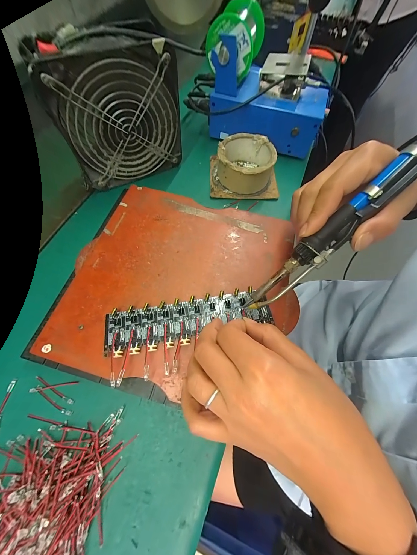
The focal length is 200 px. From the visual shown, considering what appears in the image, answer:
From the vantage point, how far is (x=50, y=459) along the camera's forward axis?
0.589ft

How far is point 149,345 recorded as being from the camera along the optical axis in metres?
0.19

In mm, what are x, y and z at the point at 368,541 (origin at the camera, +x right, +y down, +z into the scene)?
(87, 144, 110)

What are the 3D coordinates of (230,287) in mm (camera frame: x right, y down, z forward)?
(24, 11, 220)

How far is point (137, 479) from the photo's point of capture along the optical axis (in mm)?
182

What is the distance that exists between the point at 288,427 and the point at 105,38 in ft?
1.23

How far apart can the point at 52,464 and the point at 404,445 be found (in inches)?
11.27

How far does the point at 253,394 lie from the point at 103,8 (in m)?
1.19

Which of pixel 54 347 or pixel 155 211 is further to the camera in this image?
pixel 155 211

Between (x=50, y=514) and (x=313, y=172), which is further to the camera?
(x=313, y=172)

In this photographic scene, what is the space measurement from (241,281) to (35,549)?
271mm

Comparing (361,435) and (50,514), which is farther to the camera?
(50,514)

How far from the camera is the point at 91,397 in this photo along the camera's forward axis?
0.676ft

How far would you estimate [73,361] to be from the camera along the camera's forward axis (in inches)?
7.42

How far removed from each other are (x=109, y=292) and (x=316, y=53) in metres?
0.75

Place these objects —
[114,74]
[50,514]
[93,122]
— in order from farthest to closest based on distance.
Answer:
[93,122] > [114,74] > [50,514]

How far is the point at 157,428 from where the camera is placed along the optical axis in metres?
0.20

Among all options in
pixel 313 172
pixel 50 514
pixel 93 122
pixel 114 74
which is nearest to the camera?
pixel 50 514

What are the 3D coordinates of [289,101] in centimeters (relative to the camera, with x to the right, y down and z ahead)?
(12.4, -27.1, 30.8)

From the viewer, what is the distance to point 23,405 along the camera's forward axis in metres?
0.20

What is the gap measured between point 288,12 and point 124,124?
0.46 meters

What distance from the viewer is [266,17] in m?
0.41

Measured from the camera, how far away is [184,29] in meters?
0.44
